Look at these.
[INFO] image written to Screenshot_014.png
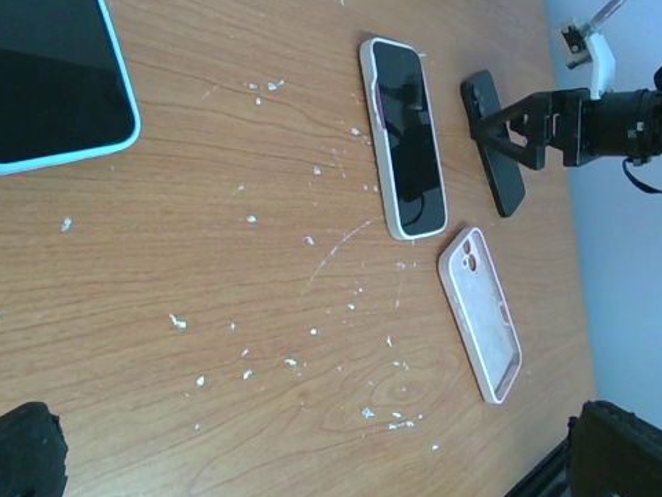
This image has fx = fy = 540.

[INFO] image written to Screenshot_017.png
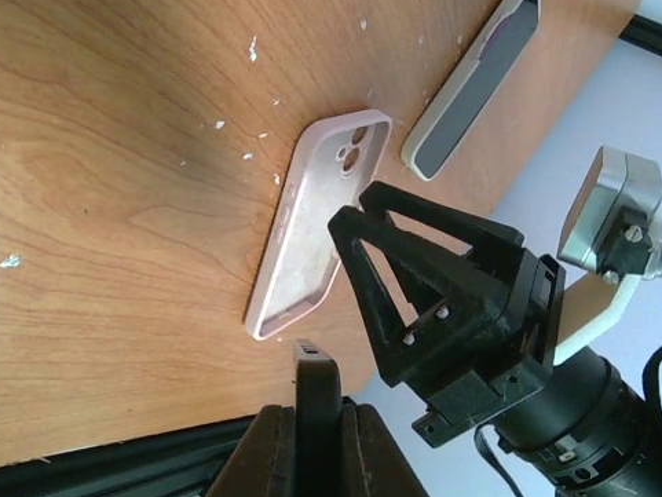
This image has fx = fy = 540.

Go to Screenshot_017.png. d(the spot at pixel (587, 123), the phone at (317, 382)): 0.870 meters
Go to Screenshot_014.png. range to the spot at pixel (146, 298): 0.243 meters
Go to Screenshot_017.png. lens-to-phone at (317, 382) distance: 0.088 meters
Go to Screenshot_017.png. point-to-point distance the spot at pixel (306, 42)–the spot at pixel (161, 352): 0.172 meters
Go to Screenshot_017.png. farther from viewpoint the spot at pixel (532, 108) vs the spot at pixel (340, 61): The spot at pixel (532, 108)
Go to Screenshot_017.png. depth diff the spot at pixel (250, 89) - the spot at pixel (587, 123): -0.618 meters
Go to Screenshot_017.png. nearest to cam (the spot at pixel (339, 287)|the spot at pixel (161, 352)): The spot at pixel (161, 352)
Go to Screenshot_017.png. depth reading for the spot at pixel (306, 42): 0.225 meters
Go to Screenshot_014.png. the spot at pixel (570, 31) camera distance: 0.477 meters
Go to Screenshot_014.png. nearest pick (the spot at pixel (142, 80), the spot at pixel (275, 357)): The spot at pixel (142, 80)
